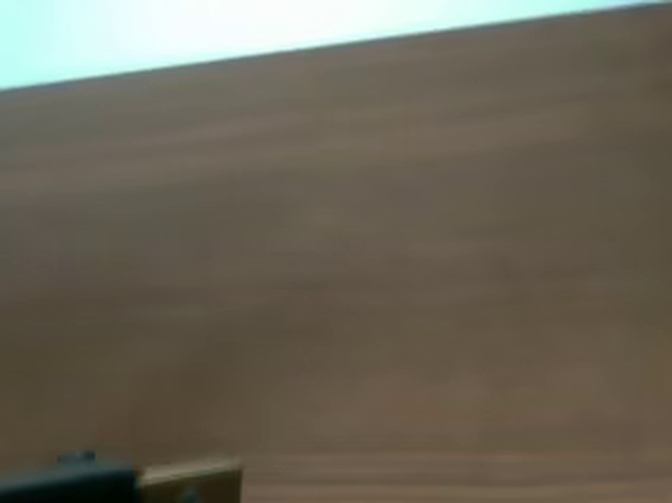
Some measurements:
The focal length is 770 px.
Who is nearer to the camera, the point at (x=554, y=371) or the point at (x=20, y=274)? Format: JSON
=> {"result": "point at (x=554, y=371)"}
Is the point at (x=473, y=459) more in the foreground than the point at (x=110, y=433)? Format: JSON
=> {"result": true}
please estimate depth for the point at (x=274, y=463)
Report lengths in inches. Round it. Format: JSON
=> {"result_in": 19}
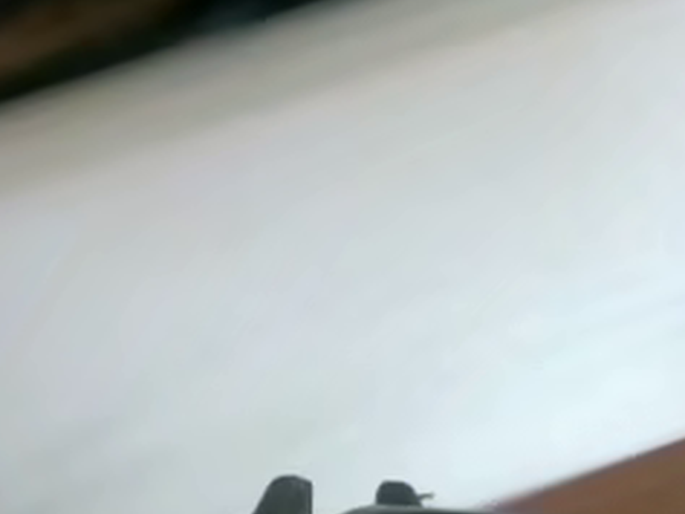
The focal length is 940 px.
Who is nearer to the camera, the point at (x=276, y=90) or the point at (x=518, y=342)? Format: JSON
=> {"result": "point at (x=276, y=90)"}
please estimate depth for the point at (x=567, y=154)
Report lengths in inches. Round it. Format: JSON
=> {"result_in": 24}
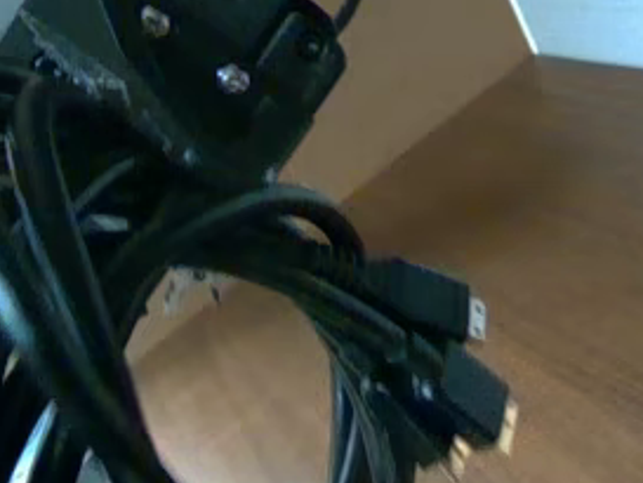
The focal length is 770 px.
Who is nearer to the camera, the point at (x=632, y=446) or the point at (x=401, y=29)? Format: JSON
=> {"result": "point at (x=632, y=446)"}
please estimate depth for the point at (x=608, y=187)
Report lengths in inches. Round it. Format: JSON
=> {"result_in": 31}
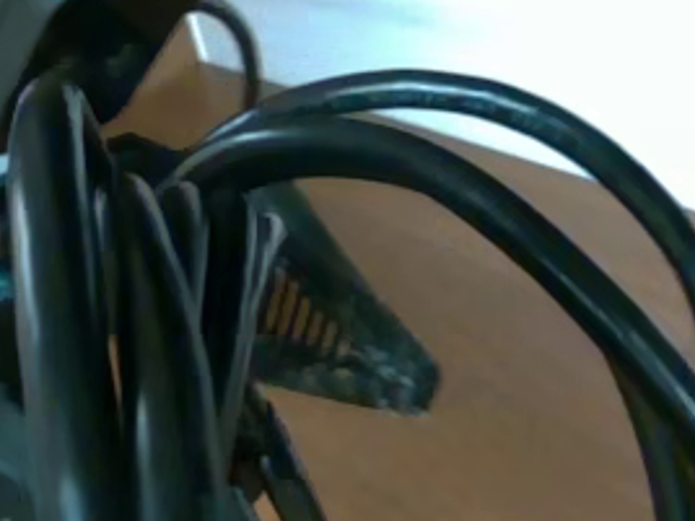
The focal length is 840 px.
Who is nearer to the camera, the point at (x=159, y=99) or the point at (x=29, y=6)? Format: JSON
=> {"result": "point at (x=29, y=6)"}
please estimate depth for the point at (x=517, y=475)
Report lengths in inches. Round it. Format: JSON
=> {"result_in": 23}
